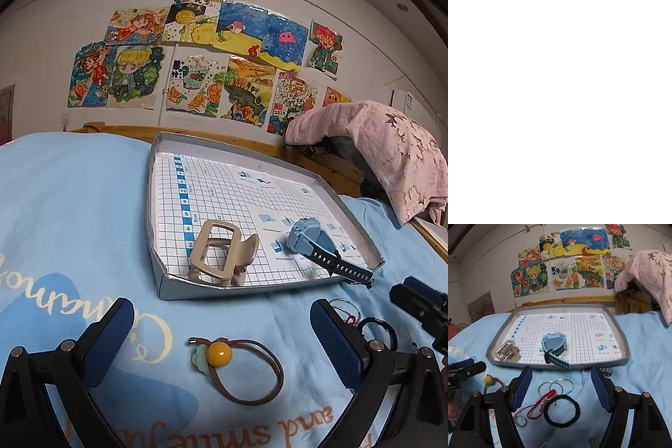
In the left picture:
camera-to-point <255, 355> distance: 0.141 m
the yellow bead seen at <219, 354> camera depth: 0.122 m
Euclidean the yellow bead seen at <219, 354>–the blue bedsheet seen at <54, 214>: 0.180 m
